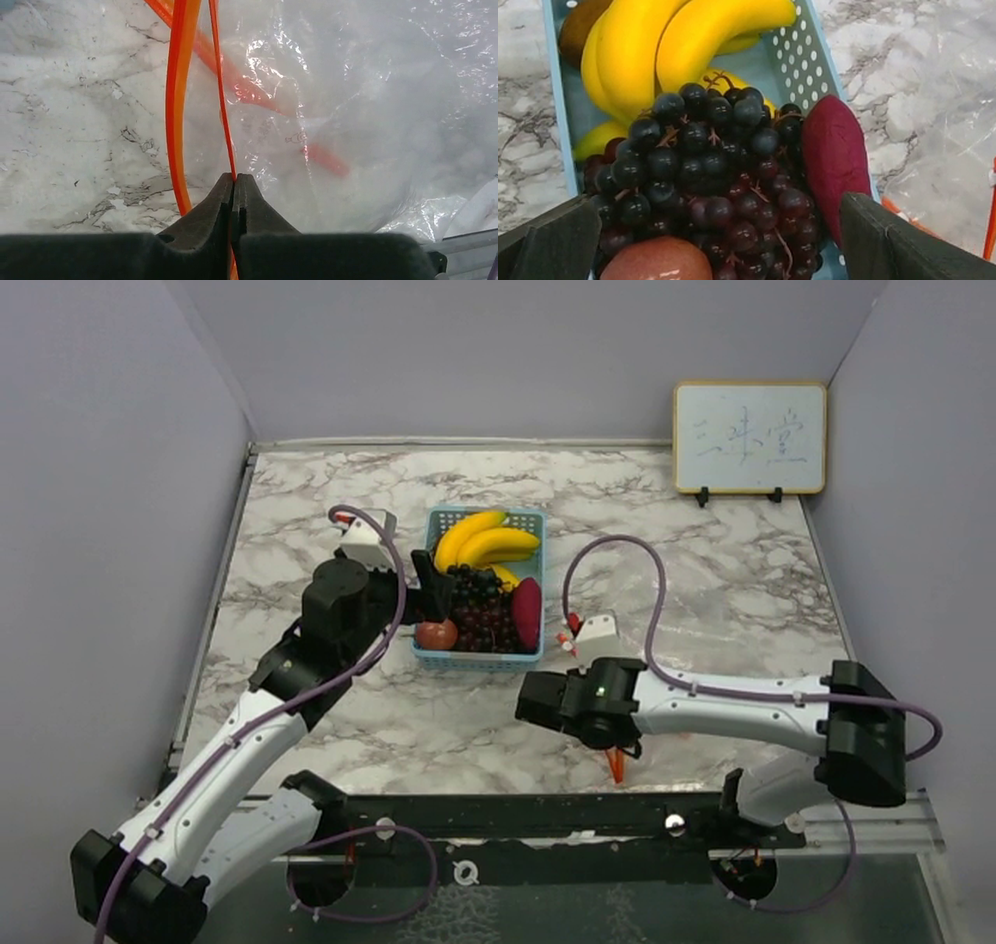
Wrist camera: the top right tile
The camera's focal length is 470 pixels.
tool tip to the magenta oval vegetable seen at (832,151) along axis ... 0.117 m
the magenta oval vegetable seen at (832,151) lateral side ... right
